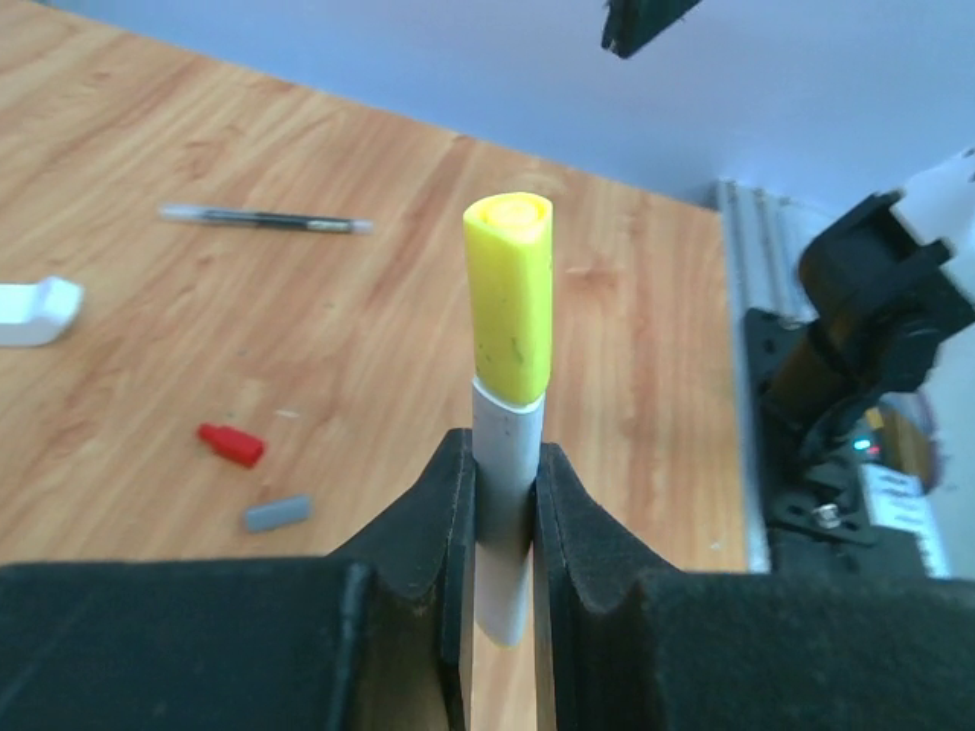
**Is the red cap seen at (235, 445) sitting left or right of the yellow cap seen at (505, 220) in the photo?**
left

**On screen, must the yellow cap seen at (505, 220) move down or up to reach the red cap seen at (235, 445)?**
down

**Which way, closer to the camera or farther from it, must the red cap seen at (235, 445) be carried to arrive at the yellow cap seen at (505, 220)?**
closer

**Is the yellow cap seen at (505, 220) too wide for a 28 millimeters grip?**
No.

